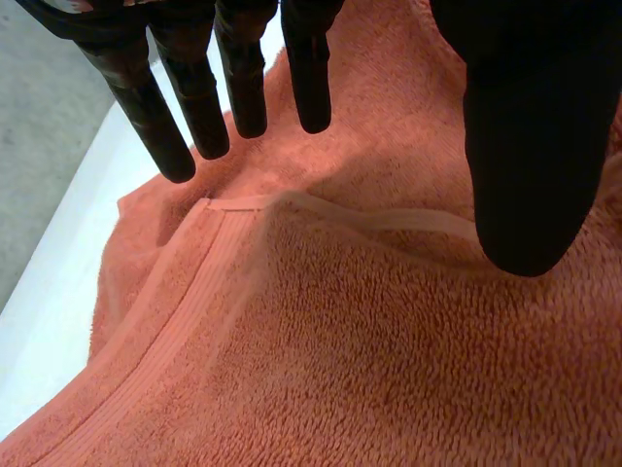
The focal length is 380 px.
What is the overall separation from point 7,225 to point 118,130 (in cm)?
21.9

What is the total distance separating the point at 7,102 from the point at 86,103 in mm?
145

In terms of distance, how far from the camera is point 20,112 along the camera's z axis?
64.4cm

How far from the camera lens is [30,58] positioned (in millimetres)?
693

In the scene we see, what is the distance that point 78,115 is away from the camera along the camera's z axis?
73.2 centimetres

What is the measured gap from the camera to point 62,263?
46.4cm

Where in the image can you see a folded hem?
(369, 219)

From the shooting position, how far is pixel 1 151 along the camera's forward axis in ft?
1.960

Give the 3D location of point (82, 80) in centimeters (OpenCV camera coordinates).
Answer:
(-46.7, -31.8, 76.7)

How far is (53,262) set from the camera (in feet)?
1.606

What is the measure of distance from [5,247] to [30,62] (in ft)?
1.198

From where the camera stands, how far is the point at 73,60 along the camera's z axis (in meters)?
0.767

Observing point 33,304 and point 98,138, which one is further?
point 98,138

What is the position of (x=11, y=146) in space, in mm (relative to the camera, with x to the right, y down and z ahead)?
(-487, -146, 613)

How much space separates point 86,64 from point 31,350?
653 millimetres

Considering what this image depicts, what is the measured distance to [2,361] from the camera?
1.376 ft
